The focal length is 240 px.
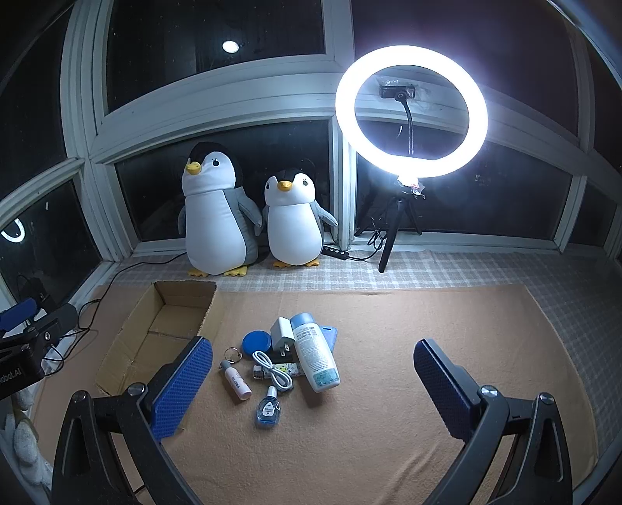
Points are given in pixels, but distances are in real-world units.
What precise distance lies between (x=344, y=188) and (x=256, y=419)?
18.37 inches

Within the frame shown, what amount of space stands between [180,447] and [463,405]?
0.35 meters

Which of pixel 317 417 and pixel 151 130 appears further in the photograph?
pixel 151 130

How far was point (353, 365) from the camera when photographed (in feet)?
1.12

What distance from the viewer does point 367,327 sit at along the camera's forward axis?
15.76 inches

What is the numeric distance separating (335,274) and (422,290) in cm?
19.3

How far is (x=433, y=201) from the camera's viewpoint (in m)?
0.56

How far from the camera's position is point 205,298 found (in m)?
0.43

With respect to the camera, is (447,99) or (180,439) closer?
(180,439)

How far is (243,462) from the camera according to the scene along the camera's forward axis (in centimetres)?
22.2

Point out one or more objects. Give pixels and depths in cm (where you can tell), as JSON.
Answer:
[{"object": "blue cap", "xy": [303, 319], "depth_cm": 38.4}, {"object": "round blue tin", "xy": [256, 342], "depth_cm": 36.8}, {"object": "coiled white cable", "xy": [272, 371]}, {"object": "white charger", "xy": [281, 336], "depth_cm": 34.8}, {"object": "tripod", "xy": [410, 112]}, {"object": "key ring", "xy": [235, 379]}]

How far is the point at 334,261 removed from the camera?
56.0cm

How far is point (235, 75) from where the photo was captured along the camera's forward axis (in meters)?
0.34

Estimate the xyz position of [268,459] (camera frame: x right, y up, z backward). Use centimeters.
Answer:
(-5.5, -24.0, -22.9)

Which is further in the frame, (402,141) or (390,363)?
(402,141)

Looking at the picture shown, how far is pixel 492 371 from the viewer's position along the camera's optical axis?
0.29 meters

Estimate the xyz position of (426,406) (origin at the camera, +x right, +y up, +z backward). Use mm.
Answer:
(162, -195, -273)

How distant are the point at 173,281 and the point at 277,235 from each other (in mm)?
239
